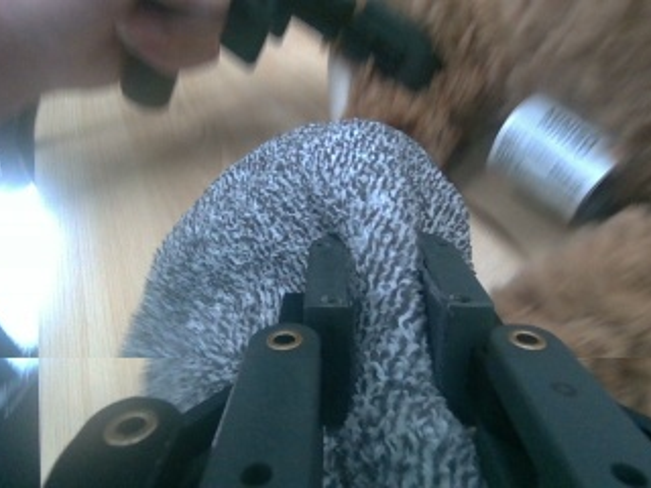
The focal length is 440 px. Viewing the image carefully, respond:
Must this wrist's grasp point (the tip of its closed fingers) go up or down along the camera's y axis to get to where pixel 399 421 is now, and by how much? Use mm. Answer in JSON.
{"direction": "down", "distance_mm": 23}

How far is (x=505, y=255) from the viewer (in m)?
0.167

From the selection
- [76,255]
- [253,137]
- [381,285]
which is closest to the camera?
[381,285]

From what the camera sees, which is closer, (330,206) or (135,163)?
(330,206)

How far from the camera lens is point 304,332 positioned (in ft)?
0.236

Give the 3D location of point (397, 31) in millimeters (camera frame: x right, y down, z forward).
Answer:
(35, -103, 212)

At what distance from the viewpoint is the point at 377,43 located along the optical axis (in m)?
0.215

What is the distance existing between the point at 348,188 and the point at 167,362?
5.6 cm

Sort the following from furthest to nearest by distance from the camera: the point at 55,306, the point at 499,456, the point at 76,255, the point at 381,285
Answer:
1. the point at 76,255
2. the point at 55,306
3. the point at 381,285
4. the point at 499,456

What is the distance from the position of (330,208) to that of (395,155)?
22mm

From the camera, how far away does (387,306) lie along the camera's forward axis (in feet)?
0.274

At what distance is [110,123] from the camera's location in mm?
319

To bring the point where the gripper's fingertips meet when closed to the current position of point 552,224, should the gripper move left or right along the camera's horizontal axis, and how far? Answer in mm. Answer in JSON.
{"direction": "right", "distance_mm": 78}

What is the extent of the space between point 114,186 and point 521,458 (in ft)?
0.852

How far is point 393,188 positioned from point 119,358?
13.8cm

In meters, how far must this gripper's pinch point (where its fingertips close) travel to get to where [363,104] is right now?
0.141

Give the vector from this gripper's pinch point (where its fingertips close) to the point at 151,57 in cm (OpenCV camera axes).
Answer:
(-9.5, -9.5, 10.0)

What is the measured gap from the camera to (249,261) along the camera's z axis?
0.098 metres

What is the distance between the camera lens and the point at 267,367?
0.209 ft

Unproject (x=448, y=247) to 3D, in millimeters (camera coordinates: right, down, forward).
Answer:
(27, 1, 95)

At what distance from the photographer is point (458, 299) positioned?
7.6cm

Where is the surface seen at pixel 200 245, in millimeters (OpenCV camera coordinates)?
(-28, 0, 101)

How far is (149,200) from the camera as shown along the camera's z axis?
0.245 m

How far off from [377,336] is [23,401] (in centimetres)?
16.0

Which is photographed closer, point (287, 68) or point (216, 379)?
point (216, 379)

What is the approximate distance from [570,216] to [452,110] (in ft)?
0.262
